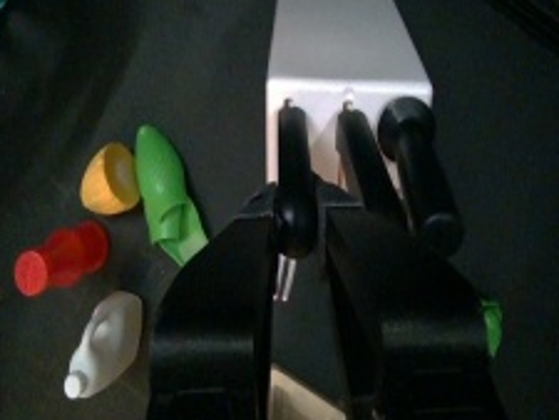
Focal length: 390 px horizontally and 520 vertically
Measure the red bottle @ (65, 257) for me, longest side. Tell me briefly. My estimate is 72 mm.
what depth is the white bottle @ (110, 339) at
Tell me briefly. Maybe 266 mm.
Estimate how far the red bottle @ (65, 257) lies from the white bottle @ (110, 339) in the physical scene. Tell me briefly. Best guess: 52 mm.
